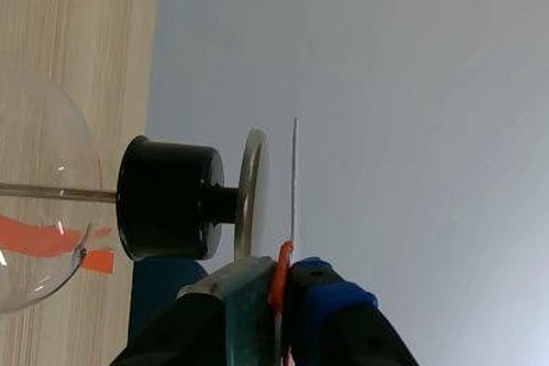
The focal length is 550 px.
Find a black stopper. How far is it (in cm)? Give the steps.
Pixel: (174, 202)
Edges: (176, 144), (176, 256)
Size in pixels = 256 - 144 = 112 px
Actual size ≈ 3.5 cm
Distance = focal length · actual size / size in pixels = 550 · 3.5 / 112 = 17.2 cm
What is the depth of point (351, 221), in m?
1.335
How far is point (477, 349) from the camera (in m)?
1.762
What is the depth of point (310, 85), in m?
1.041
